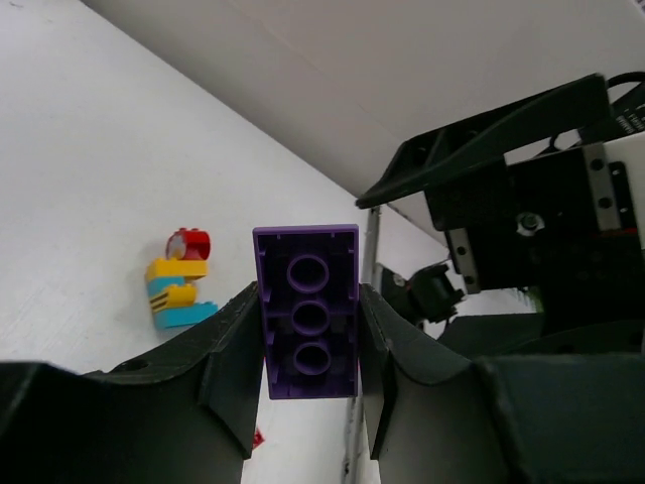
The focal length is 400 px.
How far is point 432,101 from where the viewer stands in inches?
29.26

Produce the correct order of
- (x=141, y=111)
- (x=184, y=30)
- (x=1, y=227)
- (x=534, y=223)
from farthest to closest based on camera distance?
(x=184, y=30) > (x=141, y=111) > (x=1, y=227) > (x=534, y=223)

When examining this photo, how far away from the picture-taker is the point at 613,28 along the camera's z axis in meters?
0.623

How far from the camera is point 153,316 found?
1.500ft

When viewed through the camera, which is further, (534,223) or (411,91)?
(411,91)

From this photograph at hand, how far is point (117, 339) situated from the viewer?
42.0cm

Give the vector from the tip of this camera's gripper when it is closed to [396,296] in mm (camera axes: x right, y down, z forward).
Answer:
(134, 73, 563)

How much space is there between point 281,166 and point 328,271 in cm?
66.5

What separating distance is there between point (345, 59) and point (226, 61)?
0.744 ft

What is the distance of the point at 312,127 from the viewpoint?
81.5 centimetres

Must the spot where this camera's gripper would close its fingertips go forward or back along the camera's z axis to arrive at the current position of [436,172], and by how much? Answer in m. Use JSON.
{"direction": "forward", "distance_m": 0.035}

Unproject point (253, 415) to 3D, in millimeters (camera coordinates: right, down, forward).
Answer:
(-21, 49, 116)

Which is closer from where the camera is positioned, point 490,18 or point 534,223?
point 534,223

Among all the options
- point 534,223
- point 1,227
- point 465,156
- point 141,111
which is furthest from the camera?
point 141,111

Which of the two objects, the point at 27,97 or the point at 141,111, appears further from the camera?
the point at 141,111

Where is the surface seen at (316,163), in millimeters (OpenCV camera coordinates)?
(-19, -185, 871)

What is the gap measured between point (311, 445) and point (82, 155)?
1.556ft

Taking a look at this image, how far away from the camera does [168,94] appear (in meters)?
0.670

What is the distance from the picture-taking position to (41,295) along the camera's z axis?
0.397 m

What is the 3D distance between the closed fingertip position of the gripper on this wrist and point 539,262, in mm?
146

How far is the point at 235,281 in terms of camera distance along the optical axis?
21.80 inches

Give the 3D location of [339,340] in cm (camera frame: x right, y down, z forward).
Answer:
(0.5, 3.1, 13.2)

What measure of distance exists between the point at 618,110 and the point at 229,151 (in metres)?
0.575

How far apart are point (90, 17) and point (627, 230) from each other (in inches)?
31.48

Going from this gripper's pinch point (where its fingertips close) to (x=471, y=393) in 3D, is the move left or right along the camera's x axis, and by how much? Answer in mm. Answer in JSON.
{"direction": "right", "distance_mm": 20}

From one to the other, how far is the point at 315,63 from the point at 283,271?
69.3 cm

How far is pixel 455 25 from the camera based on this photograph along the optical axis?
651 mm
